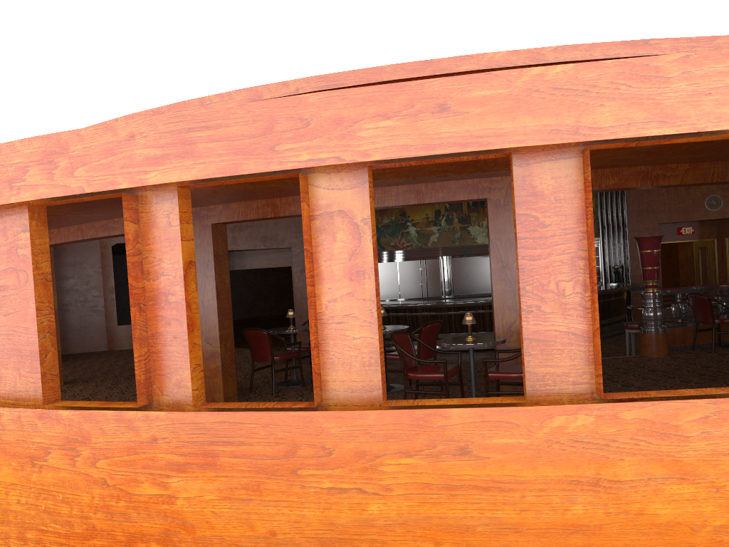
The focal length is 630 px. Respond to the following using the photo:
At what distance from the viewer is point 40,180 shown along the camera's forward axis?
171 inches

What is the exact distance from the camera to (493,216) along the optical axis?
620cm

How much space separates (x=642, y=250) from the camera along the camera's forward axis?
8.46 metres

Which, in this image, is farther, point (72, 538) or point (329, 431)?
point (72, 538)

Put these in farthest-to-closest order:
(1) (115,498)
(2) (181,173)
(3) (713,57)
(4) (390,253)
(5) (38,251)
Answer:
(4) (390,253) > (5) (38,251) > (1) (115,498) > (2) (181,173) > (3) (713,57)

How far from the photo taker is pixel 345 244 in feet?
13.0

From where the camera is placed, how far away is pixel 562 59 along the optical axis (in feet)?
20.3

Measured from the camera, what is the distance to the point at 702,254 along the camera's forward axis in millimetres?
16561

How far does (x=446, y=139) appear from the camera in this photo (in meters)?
3.61

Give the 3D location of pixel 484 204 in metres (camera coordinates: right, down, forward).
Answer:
(2.98, -1.94, 15.68)

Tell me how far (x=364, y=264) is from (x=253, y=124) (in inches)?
42.8

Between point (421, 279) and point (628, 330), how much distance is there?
22.7 feet

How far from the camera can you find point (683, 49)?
20.2 feet

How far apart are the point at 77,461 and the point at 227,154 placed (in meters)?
2.35

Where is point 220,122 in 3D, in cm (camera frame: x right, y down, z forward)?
(-89, -99, 390)

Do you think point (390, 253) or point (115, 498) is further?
point (390, 253)

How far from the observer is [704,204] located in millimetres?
15016

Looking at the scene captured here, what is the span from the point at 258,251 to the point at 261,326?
7.68m

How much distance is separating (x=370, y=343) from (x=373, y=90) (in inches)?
60.1

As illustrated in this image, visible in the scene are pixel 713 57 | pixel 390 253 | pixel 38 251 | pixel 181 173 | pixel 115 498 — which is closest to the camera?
pixel 713 57

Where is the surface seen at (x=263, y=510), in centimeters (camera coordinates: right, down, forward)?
(-63, 142, 393)

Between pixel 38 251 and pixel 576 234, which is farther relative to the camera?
pixel 38 251

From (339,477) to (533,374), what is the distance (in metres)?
1.32
